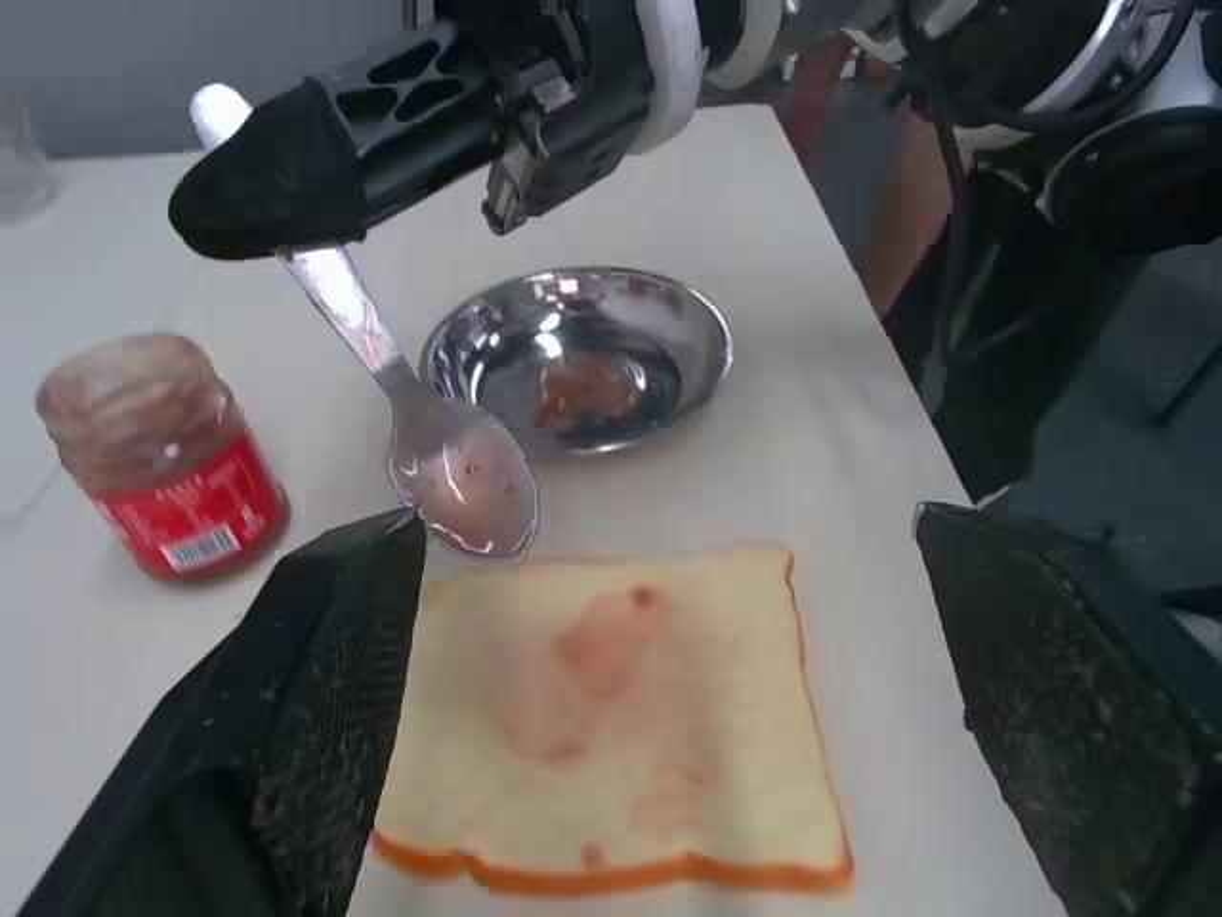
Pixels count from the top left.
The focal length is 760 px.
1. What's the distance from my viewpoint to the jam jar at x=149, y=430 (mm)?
Close to 240 mm.
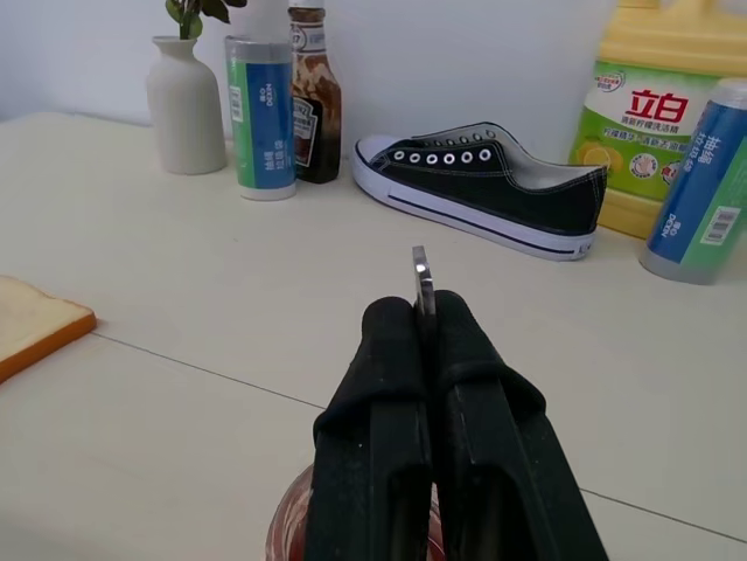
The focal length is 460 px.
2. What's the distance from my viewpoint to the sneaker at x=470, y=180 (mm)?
Close to 431 mm.
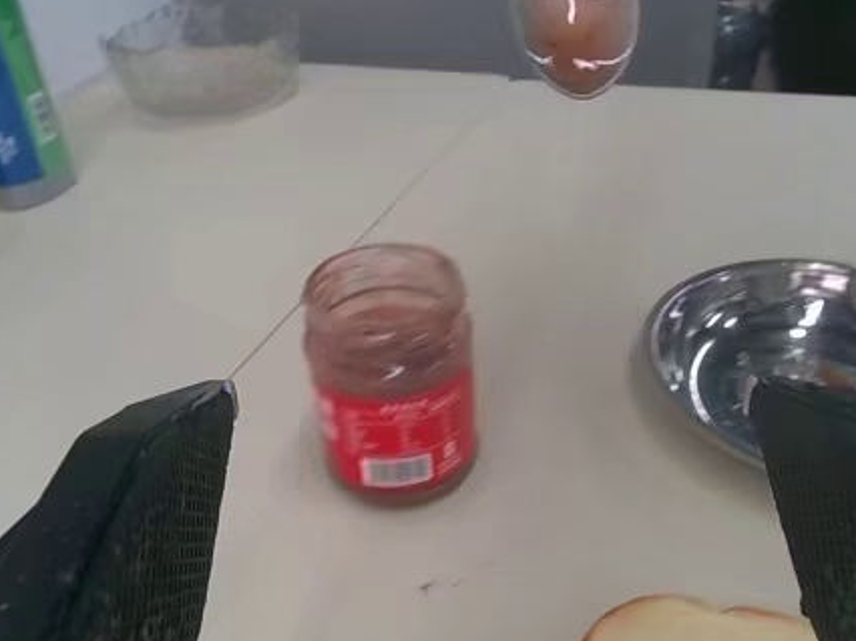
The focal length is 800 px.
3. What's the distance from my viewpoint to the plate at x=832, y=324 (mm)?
Close to 331 mm.
